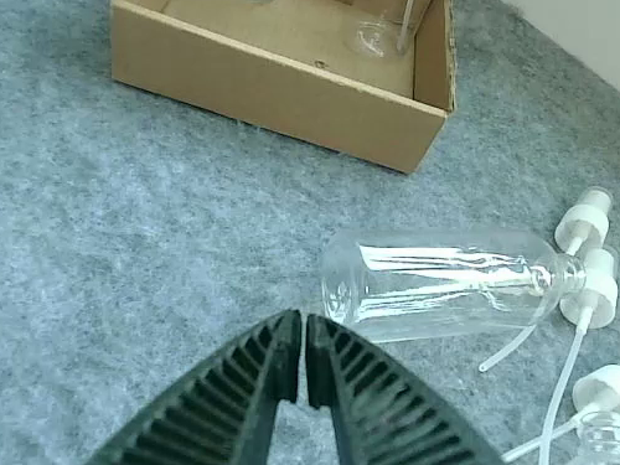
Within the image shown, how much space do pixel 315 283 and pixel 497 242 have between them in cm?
10.1

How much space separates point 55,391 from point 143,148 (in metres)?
0.109

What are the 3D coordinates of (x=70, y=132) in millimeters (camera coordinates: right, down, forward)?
(-100, -42, 239)

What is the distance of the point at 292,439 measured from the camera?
18.5 centimetres

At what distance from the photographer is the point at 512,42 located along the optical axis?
1.328 feet

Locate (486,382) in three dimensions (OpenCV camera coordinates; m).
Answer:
(0.070, 0.059, 0.219)

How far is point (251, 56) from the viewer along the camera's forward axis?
0.238 m

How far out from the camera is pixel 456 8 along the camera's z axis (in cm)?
41.2

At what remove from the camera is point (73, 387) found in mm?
179

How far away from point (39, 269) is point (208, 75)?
0.354 ft

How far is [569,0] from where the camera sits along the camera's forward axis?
0.410m

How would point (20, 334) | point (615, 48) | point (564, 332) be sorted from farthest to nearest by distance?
point (615, 48)
point (564, 332)
point (20, 334)

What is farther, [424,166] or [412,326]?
[424,166]

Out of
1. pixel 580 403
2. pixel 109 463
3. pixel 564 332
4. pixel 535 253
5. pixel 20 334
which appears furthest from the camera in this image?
pixel 535 253

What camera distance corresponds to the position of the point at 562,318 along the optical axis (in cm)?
25.1

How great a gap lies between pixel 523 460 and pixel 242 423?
0.150 metres

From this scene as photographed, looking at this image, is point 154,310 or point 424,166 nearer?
point 154,310

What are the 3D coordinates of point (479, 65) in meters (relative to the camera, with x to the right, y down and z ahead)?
(0.115, -0.114, 0.371)

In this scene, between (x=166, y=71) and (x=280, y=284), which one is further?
(x=166, y=71)

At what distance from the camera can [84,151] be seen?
9.23 inches

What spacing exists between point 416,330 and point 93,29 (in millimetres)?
214

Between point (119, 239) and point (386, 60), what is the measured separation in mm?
203

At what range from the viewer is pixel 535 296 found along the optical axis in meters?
0.248
